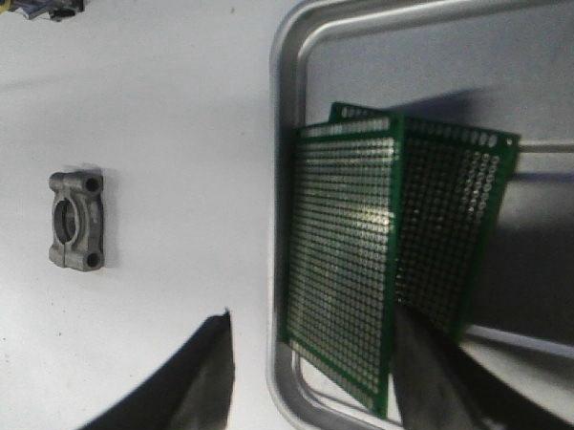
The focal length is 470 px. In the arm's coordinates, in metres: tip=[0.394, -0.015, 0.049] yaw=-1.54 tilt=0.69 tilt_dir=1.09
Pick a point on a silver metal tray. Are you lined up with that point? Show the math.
Silver metal tray: at (517, 66)
Spot straight below the gripper: (359, 326)
Offset right in the image ≈ 0.038 m
Offset up in the image ≈ 0.069 m
Image right, in the arm's axes = (cos(yaw), sin(yaw)) = (cos(-1.54), sin(-1.54)) = (0.031, -1.000)
Image up, in the arm's axes = (-sin(yaw), cos(yaw)) = (1.000, 0.031)
Move = offset right × image right + offset up × image up = 0.038 × (0.031, -1.000) + 0.069 × (1.000, 0.031) = (0.070, -0.036) m
Target = tip + move = (0.394, -0.015) + (0.070, -0.036) = (0.464, -0.051) m
Length of the move = √(0.070² + (-0.036)²) = 0.079 m
Lined up (within 0.02 m)? 0.079 ≥ 0.02, so no
